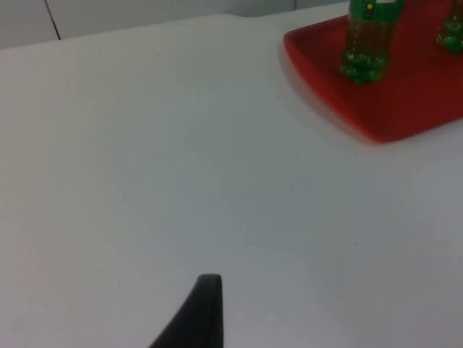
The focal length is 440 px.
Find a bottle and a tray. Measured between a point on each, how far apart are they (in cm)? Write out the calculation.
Bottle: pixel (373, 18), depth ≈ 53.9 cm
Tray: pixel (417, 97), depth ≈ 59.6 cm
Difference in the image plane ≈ 11.3 cm
Depth difference = 59.6 − 53.9 = 5.7 cm
Total distance = √(difference in the image plane² + depth difference²) = √(11.3² + 5.7²) = 12.7 cm
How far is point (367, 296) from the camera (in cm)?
41.6
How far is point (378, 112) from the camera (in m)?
0.578
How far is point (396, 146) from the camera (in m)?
0.543
